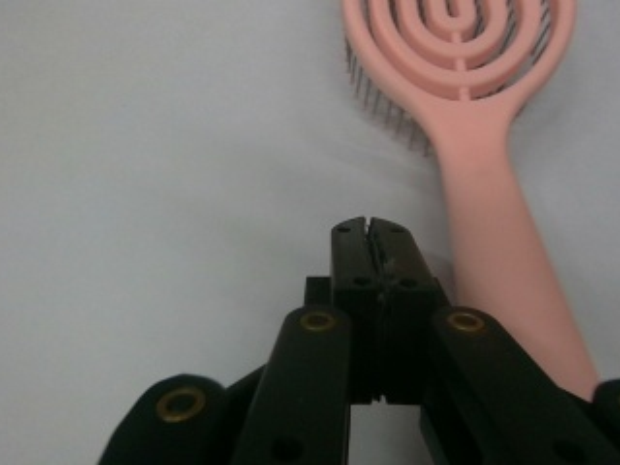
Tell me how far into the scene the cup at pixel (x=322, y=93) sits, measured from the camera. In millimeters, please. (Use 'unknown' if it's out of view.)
unknown
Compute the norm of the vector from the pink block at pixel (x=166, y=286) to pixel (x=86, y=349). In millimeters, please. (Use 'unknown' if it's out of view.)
unknown
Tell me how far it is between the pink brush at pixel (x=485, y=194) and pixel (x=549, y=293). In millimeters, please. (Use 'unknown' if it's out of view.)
31
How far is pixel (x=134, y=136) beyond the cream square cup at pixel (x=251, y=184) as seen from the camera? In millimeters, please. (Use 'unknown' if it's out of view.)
unknown
